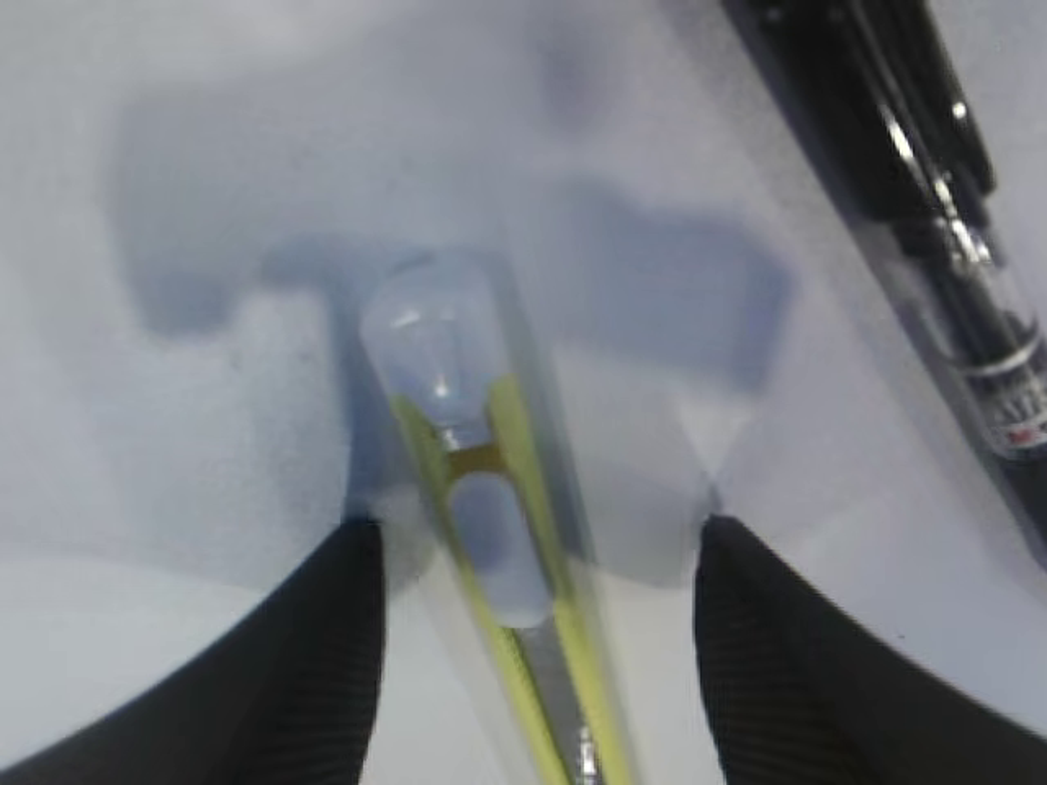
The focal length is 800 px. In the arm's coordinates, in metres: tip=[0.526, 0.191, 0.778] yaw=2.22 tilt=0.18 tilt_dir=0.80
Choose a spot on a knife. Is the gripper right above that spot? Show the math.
Knife: at (493, 558)
Going straight down, the gripper lands at: (539, 576)
Gap right in the picture ≈ -0.007 m
Gap up in the picture ≈ 0.011 m
Picture right, in the arm's axes = (cos(yaw), sin(yaw)) = (cos(2.22), sin(2.22)) = (-0.605, 0.797)
Picture up, in the arm's axes = (-sin(yaw), cos(yaw)) = (-0.797, -0.605)
Move = gap right × picture right + gap up × picture up = -0.007 × (-0.605, 0.797) + 0.011 × (-0.797, -0.605) = (-0.005, -0.012) m
Goal = tip + move = (0.526, 0.191) + (-0.005, -0.012) = (0.521, 0.179) m
Length of the move = √((-0.005)² + (-0.012)²) = 0.013 m
Lined up (within 0.02 m)? 0.013 < 0.02, so yes
